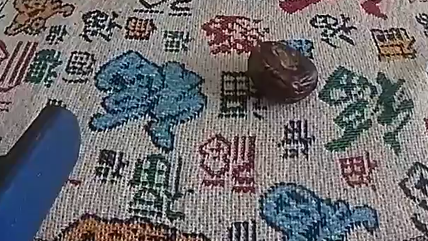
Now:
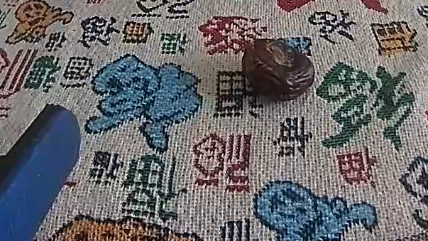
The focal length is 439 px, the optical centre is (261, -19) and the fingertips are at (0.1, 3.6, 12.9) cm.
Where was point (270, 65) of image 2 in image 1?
[276, 69]
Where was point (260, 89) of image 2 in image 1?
[264, 91]
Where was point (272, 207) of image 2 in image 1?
[278, 208]
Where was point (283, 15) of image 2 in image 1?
[285, 17]
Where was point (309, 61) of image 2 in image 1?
[312, 65]
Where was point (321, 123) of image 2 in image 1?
[324, 126]
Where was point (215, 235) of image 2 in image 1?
[222, 236]
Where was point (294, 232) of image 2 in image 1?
[299, 233]
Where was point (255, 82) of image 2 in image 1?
[259, 84]
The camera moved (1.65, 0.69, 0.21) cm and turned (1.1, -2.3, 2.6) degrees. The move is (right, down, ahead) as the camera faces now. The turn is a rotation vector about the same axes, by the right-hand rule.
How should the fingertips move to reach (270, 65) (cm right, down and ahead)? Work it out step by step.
Same point in image 1: (276, 69)
Lens distortion: small
With the camera's turn undone = (276, 69) rotated by (-1.1, 2.3, -2.6) degrees = (298, 77)
Shift in x = 298 - 270 = 28 px
Pixels from centre = 298 - 261 = 37 px
Depth = (focal length * move right - pixels from centre * move ahead) / shift = (439 * 1.65 - 37 * 0.21) / 28 = (724.35 - 7.77) / 28 = 716.58 / 28 = 25.6 cm
Right of the camera = (x - centre x) * depth / focal length = (270 - 261) * 25.6 / 439 = 0.5 cm
Down from the camera = (y - centre y) * depth / focal length = (65 - (-19)) * 25.6 / 439 = 4.9 cm
From the fingertips = (right, down, depth) - fingertips = (0.5, 4.9, 25.6) - (0.1, 3.6, 12.9) = (0.4, 1.3, 12.7) cm
Between the fingers? no
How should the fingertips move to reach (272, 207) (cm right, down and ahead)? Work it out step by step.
Same point in image 1: (278, 208)
Lens distortion: significant, but it mostly cancels in the depth
With the camera's turn undone = (278, 208) rotated by (-1.1, 2.3, -2.6) degrees = (307, 218)
Shift in x = 307 - 272 = 35 px
Pixels from centre = 307 - 261 = 46 px
Depth = (focal length * move right - pixels from centre * move ahead) / shift = (439 * 1.65 - 46 * 0.21) / 35 = (724.35 - 9.66) / 35 = 714.69 / 35 = 20.4 cm
Right of the camera ~ 0.6 cm
Down from the camera ~ 11.6 cm
From the fingertips = (right, down, depth) - fingertips = (0.6, 11.6, 20.4) - (0.1, 3.6, 12.9) = (0.5, 8.0, 7.5) cm
Between the fingers? no
